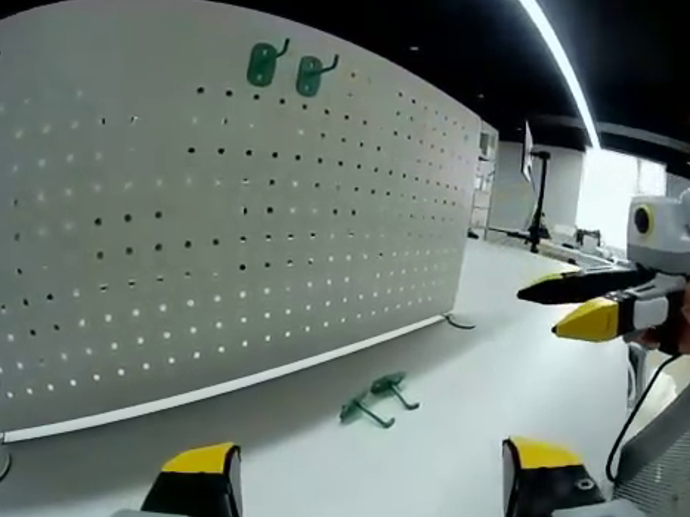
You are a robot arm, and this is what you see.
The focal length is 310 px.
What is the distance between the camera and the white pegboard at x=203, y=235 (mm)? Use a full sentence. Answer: The range from the camera to the white pegboard at x=203, y=235 is 247 mm.
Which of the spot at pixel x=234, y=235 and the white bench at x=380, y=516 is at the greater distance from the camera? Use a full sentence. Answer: Of the spot at pixel x=234, y=235 and the white bench at x=380, y=516, the more distant from the viewpoint is the spot at pixel x=234, y=235.
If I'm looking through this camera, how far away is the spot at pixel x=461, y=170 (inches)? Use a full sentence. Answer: The range from the camera to the spot at pixel x=461, y=170 is 18.6 in.
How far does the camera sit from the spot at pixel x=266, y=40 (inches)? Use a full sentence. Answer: Along the camera's viewing axis, the spot at pixel x=266, y=40 is 9.1 in out.
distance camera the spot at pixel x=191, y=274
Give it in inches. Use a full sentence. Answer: The depth of the spot at pixel x=191, y=274 is 9.7 in.
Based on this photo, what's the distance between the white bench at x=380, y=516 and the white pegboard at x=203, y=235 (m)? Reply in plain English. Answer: Straight-line distance, the white bench at x=380, y=516 to the white pegboard at x=203, y=235: 0.258 m.
